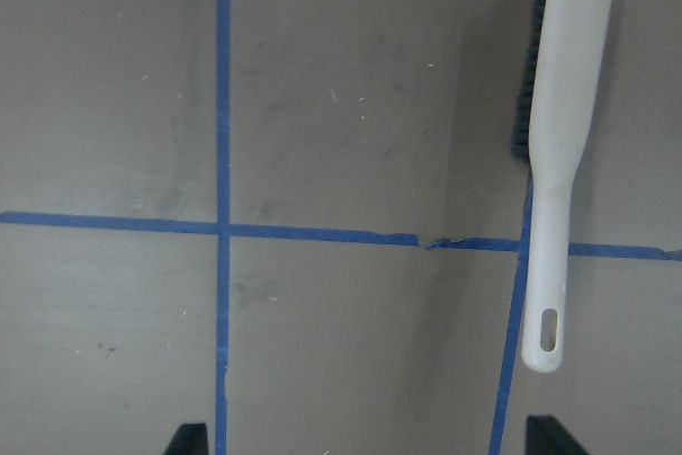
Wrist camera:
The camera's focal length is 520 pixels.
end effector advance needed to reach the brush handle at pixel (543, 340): 7 in.
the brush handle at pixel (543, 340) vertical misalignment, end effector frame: Down: 1 in.
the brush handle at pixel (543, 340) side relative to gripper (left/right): Right.
